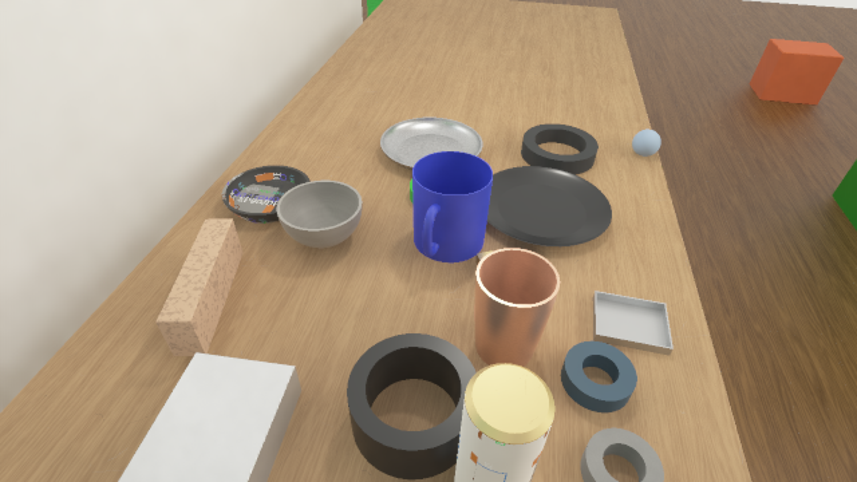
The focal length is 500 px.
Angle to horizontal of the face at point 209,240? 0°
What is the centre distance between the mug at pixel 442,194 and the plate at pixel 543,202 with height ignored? 14cm
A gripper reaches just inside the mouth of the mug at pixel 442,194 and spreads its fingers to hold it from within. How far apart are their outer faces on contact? 9cm
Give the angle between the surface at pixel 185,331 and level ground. 90°
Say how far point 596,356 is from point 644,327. 8cm
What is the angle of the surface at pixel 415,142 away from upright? 89°
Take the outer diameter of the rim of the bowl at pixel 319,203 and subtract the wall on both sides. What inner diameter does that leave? 9cm
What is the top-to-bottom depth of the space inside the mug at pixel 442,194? 9cm
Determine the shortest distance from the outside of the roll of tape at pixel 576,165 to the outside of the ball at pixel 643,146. 6cm
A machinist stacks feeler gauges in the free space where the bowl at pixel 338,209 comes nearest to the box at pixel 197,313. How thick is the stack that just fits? 5cm
